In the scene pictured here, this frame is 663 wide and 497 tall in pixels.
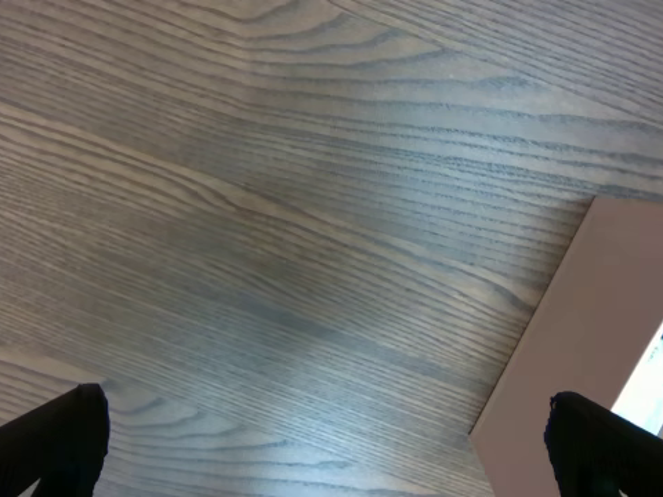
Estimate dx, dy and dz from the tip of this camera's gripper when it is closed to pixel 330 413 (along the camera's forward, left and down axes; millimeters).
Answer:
(221, 0, 83)

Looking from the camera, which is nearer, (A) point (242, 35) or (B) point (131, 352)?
(A) point (242, 35)

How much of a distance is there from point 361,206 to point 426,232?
4.5cm

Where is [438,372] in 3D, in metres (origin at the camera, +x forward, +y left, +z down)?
(0.307, -0.073, 0.085)

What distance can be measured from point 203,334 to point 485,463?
7.97 inches

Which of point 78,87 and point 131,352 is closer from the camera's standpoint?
point 78,87

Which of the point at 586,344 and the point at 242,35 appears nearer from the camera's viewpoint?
the point at 586,344

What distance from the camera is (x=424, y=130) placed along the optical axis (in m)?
0.280

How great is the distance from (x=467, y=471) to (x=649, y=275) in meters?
0.192

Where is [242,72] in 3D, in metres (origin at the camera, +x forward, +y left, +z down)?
(0.279, 0.055, -0.110)

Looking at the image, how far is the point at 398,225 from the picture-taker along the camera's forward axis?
29.1 cm

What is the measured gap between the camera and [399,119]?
0.279m

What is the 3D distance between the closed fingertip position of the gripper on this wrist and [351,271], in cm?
20.4

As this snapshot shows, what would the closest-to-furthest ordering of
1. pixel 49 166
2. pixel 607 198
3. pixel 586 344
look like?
pixel 586 344, pixel 607 198, pixel 49 166

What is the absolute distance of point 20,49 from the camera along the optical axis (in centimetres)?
28.3

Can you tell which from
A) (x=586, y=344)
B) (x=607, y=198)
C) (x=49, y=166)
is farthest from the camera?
(x=49, y=166)

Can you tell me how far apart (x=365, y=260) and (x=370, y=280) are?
1.4cm

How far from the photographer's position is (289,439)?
321 mm

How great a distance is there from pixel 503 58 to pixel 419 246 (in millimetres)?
125

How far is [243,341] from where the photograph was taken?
310 millimetres

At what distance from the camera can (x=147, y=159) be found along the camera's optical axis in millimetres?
291

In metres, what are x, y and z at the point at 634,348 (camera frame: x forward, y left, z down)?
(0.198, -0.135, 0.045)

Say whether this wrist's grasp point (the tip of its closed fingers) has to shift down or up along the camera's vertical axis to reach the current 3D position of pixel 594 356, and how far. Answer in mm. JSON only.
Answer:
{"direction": "down", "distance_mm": 20}

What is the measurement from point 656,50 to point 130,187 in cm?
33.7

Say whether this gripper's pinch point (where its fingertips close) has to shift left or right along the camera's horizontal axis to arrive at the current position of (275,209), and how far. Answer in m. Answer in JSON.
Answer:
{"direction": "left", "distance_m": 0.035}

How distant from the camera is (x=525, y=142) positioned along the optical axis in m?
0.278

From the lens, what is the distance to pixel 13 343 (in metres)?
0.318
